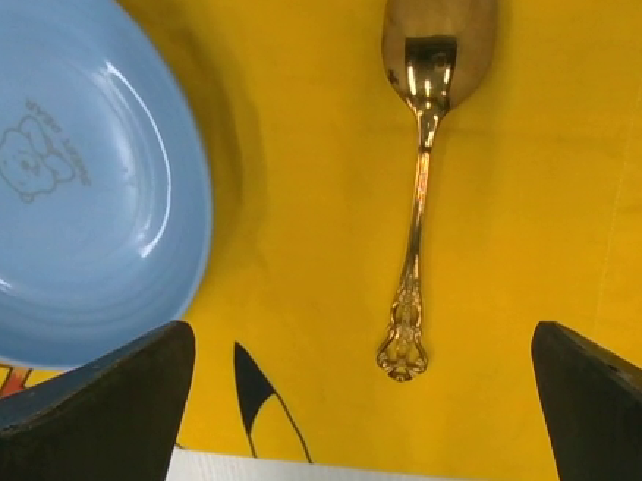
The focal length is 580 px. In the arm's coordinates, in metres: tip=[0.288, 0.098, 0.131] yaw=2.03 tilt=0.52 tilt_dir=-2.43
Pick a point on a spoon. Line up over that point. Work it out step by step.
Spoon: pixel (441, 10)
Spot straight below the gripper: (401, 208)
Error right in the image: about 0.014 m
Error up in the image: about 0.081 m
Image right, in the arm's axes = (cos(yaw), sin(yaw)) = (cos(2.03), sin(2.03)) = (-0.443, 0.896)
Image up, in the arm's axes = (-sin(yaw), cos(yaw)) = (-0.896, -0.443)
Move = error right * image right + error up * image up = 0.014 * (-0.443, 0.896) + 0.081 * (-0.896, -0.443) = (-0.079, -0.023) m
New position = tip + move = (0.288, 0.098) + (-0.079, -0.023) = (0.209, 0.075) m
Distance to move = sqrt((-0.079)^2 + (-0.023)^2) = 0.082 m
Lined up before moving (within 0.02 m)? 0.082 >= 0.02, so no
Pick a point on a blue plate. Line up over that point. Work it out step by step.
Blue plate: pixel (60, 189)
Spot straight below the gripper: (401, 208)
Error right in the image: about -0.162 m
Error up in the image: about 0.001 m
Image right, in the arm's axes = (cos(yaw), sin(yaw)) = (cos(2.03), sin(2.03)) = (-0.443, 0.896)
Image up, in the arm's axes = (-sin(yaw), cos(yaw)) = (-0.896, -0.443)
Move = error right * image right + error up * image up = -0.162 * (-0.443, 0.896) + 0.001 * (-0.896, -0.443) = (0.071, -0.146) m
New position = tip + move = (0.288, 0.098) + (0.071, -0.146) = (0.359, -0.048) m
Distance to move = sqrt(0.071^2 + (-0.146)^2) = 0.162 m
Lined up before moving (within 0.02 m)? 0.162 >= 0.02, so no
